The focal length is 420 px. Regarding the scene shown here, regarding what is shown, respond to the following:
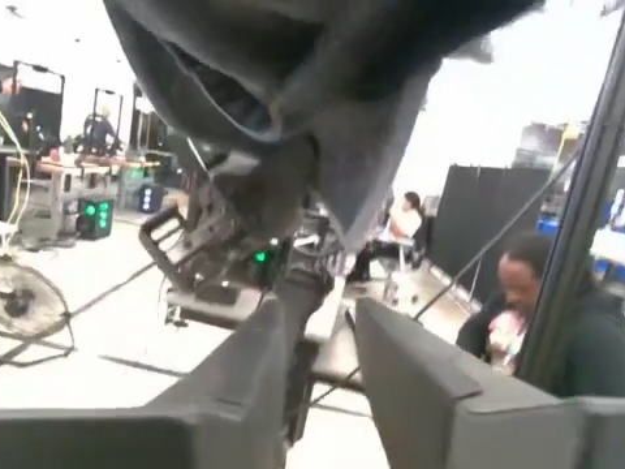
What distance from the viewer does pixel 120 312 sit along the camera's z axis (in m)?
3.386

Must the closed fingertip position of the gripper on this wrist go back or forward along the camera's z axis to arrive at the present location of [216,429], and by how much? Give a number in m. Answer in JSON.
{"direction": "back", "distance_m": 0.069}

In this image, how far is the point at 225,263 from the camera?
292mm

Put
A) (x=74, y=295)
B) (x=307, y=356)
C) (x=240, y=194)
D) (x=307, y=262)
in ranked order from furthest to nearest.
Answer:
(x=74, y=295)
(x=307, y=356)
(x=307, y=262)
(x=240, y=194)

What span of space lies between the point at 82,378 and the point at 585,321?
2.510m

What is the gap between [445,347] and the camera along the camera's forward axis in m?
0.079

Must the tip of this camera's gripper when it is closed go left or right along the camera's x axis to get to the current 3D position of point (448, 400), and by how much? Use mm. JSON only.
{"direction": "right", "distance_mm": 19}

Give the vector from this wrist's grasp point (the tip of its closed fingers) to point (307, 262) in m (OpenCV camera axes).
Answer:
(-0.008, 0.020, 0.501)

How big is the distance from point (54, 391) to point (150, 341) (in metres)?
0.829

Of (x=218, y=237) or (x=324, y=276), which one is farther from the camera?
(x=324, y=276)

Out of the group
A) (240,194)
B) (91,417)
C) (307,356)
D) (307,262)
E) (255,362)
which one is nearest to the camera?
(91,417)

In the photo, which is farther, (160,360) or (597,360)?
(160,360)

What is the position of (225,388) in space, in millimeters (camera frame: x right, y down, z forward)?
(-13, 23, 61)

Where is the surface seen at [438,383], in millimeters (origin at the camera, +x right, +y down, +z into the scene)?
(19, 22, 64)

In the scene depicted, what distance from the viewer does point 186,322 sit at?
1.203 m

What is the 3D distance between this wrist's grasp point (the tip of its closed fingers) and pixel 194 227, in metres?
0.192

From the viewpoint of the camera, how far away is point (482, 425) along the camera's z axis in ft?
0.172

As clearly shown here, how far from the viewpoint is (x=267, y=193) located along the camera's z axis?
269 mm

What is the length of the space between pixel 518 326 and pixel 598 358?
9.94 inches

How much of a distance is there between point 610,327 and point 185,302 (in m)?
1.184

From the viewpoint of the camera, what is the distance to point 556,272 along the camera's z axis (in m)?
0.593

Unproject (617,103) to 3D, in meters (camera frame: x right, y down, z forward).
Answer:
(0.377, -0.162, 0.555)

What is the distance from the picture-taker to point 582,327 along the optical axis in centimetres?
126.2

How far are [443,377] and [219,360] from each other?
36 millimetres

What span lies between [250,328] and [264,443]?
0.074 feet

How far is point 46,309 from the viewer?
7.936 ft

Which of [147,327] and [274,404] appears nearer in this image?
[274,404]
